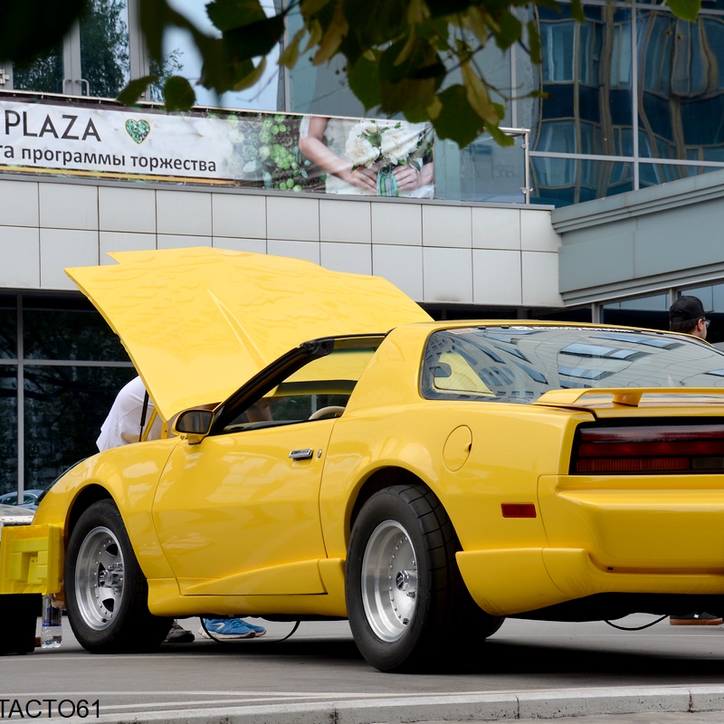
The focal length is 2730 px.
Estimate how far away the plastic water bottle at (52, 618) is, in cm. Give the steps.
Opposite edges: (51, 594), (50, 649)
Physical size ≈ 27.6 cm
Size in pixels = √((51 − 50)² + (649 − 594)²) = 55 px
Distance = focal length × physical size ÷ size in pixels = 2730 × 27.6 ÷ 55 = 1370.0 cm
